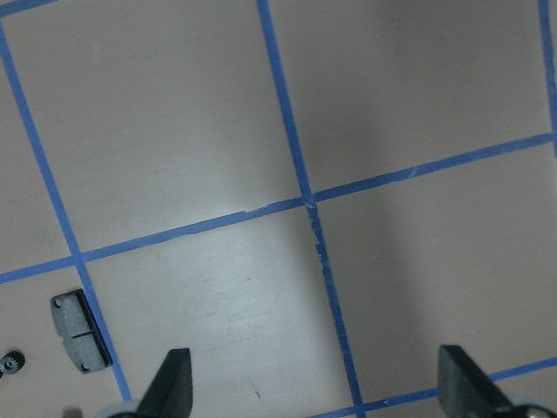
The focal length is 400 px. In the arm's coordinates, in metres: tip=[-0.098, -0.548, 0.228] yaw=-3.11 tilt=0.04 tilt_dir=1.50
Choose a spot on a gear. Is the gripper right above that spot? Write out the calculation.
Gear: pixel (12, 361)
Going straight down, the gripper lands at: (295, 231)
Error right in the picture ~ -0.299 m
Error up in the picture ~ -0.132 m
Picture right, in the arm's axes = (cos(yaw), sin(yaw)) = (cos(-3.11), sin(-3.11)) = (-1.000, -0.032)
Picture up, in the arm's axes = (-sin(yaw), cos(yaw)) = (0.032, -1.000)
Move = error right * picture right + error up * picture up = -0.299 * (-1.000, -0.032) + (-0.132) * (0.032, -1.000) = (0.295, 0.142) m
Goal = tip + move = (-0.098, -0.548) + (0.295, 0.142) = (0.197, -0.406) m
Distance to move = sqrt(0.295**2 + 0.142**2) = 0.327 m
Lined up (within 0.02 m)? 0.327 >= 0.02, so no
